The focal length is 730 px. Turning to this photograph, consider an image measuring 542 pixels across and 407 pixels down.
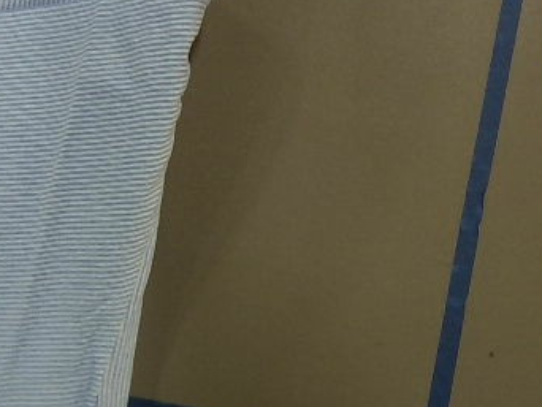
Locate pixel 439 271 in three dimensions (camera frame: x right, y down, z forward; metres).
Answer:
(0.082, 0.033, 0.355)

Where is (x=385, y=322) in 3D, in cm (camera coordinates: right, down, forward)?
(5.6, 5.8, 35.5)

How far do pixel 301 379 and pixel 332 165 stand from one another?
0.343ft

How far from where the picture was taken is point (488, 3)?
359mm

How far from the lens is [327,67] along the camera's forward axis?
36.0 cm

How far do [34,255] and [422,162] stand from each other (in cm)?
19.3

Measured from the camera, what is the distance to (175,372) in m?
0.36

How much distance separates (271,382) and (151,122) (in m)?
0.14

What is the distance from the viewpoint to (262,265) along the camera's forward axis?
0.36 meters

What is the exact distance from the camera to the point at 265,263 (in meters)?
0.36

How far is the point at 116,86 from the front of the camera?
1.111 ft

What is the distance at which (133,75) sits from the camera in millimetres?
335

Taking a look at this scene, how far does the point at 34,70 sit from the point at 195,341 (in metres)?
0.15

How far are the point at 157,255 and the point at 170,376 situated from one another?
0.06m

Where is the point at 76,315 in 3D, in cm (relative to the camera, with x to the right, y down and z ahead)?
(-9.1, 5.3, 34.9)

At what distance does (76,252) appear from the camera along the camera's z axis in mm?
350

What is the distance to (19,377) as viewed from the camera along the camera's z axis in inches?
13.83
